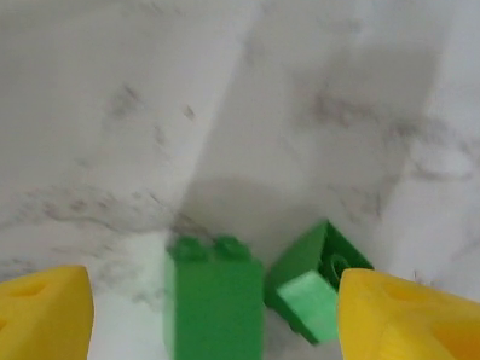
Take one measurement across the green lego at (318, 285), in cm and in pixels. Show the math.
Actual span ≈ 4.1 cm
Edges: (287, 320), (354, 247)
Apparent span = √((354 − 287)² + (320 − 247)²) = 99 px
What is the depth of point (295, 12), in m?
0.205
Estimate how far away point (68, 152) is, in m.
0.184
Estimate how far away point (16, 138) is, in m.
0.180
